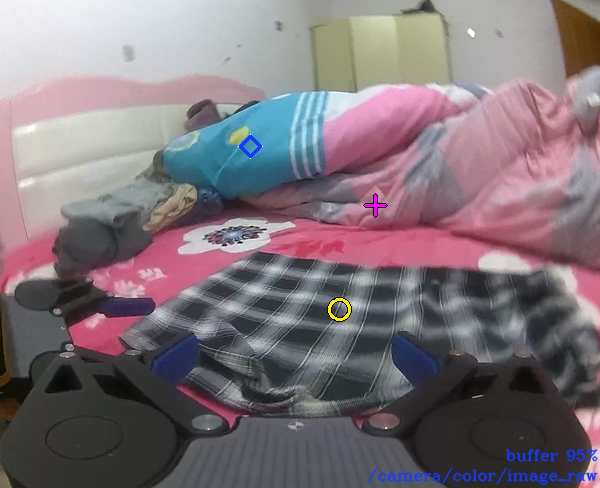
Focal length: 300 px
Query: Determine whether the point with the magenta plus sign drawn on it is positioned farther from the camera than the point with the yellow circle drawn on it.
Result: yep
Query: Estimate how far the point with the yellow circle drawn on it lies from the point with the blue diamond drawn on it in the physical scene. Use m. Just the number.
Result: 0.499
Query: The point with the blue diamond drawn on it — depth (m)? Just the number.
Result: 0.693
